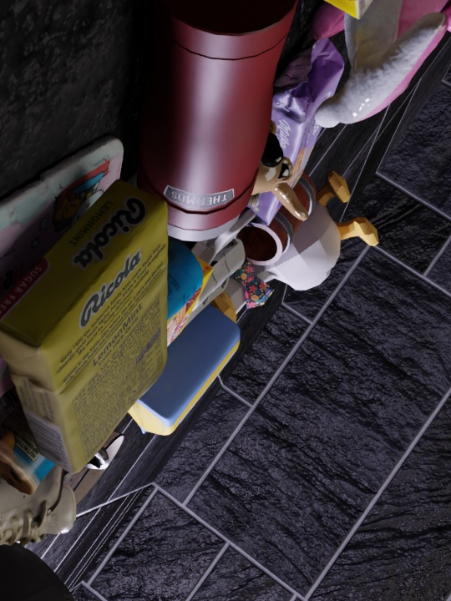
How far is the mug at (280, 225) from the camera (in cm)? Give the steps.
Edges: (309, 179), (246, 261)
Physical span ≈ 12.9 cm
Span in pixels = √((309 - 246)² + (261 - 179)²) = 103 px
Focal length ≈ 770 px
Distance = focal length × physical span / span in pixels = 770 × 12.9 / 103 = 96.4 cm
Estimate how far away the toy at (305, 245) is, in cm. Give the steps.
Edges: (226, 313), (363, 216)
Physical span ≈ 23.6 cm
Span in pixels = √((363 - 226)² + (313 - 216)²) = 168 px
Distance = focal length × physical span / span in pixels = 770 × 23.6 / 168 = 108.2 cm
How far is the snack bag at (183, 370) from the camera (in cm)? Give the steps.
Edges: (228, 317), (140, 427)
Physical span ≈ 18.8 cm
Span in pixels = √((228 - 140)² + (427 - 317)²) = 141 px
Distance = focal length × physical span / span in pixels = 770 × 18.8 / 141 = 102.7 cm
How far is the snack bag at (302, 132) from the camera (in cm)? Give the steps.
Edges: (325, 38), (256, 216)
Physical span ≈ 20.2 cm
Span in pixels = √((325 - 256)² + (216 - 38)²) = 191 px
Distance = focal length × physical span / span in pixels = 770 × 20.2 / 191 = 81.4 cm
